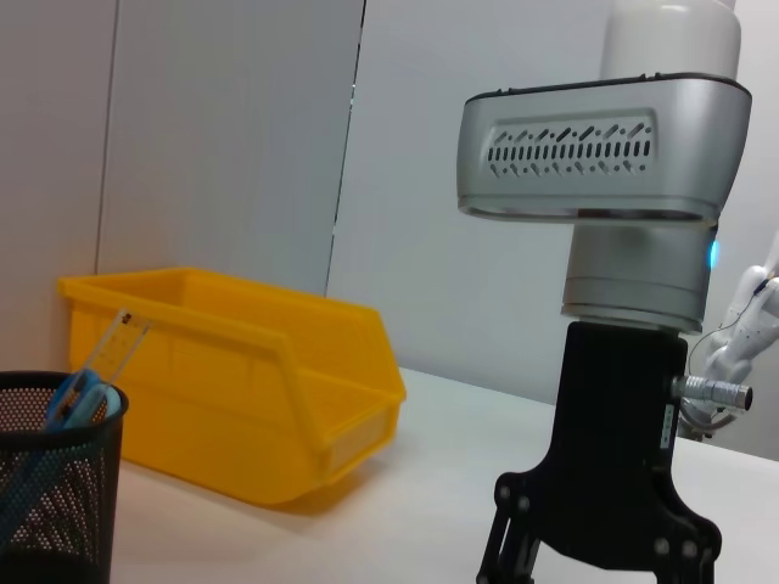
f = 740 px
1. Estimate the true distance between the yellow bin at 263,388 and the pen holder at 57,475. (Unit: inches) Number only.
6.5
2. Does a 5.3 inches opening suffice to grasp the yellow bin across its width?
No.
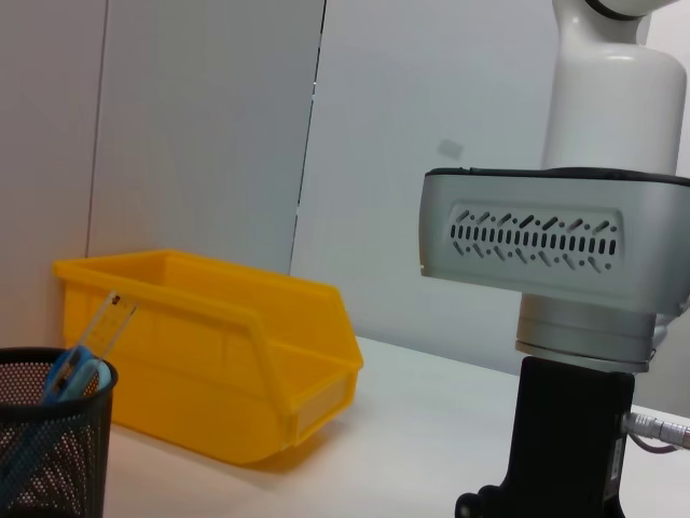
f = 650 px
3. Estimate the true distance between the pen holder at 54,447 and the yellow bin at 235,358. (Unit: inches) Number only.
6.5
